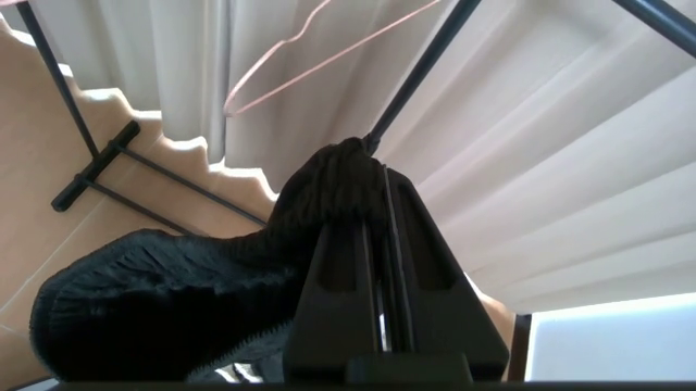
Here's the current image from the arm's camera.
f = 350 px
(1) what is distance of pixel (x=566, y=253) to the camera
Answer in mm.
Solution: 1161 millimetres
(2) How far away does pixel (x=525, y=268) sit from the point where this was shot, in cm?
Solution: 129.5 centimetres
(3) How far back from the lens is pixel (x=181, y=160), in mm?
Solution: 1274 millimetres
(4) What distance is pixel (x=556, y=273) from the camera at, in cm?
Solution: 125.2 centimetres
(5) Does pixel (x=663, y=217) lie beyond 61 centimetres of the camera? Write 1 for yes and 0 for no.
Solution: 1
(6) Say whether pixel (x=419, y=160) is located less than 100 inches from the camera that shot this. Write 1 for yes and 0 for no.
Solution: 1
